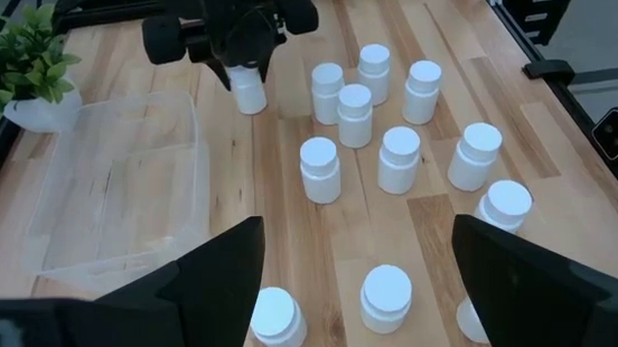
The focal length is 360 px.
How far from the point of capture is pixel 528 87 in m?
0.465

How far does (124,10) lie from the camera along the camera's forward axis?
64.5 centimetres

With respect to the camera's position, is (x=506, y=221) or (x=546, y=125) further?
(x=546, y=125)

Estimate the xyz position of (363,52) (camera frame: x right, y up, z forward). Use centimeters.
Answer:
(6.6, 14.6, 43.1)

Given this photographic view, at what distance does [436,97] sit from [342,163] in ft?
0.441

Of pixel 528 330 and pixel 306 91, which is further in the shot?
pixel 306 91

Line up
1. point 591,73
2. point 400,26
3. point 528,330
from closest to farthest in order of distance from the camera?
point 528,330
point 400,26
point 591,73

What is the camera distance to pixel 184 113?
19.83 inches

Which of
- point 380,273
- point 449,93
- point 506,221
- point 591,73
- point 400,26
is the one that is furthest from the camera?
point 591,73

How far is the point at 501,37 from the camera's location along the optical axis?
53.0 centimetres

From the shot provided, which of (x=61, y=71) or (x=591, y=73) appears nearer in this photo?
(x=61, y=71)

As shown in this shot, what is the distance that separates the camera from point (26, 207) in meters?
0.440

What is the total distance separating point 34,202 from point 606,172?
2.159ft

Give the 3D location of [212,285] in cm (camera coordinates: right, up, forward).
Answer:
(-1.8, -2.1, 7.0)

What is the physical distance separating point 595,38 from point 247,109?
79.94 inches

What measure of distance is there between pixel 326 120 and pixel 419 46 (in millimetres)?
206

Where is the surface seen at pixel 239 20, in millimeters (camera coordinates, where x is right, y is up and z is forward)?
(-62, 136, 324)

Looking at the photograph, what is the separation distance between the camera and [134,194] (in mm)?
433

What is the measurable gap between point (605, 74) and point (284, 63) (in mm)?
1746

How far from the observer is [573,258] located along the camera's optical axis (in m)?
0.333

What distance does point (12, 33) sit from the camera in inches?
16.61

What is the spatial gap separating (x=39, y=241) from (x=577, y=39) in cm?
221.7

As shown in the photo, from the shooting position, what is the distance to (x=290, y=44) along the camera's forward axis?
0.569 metres
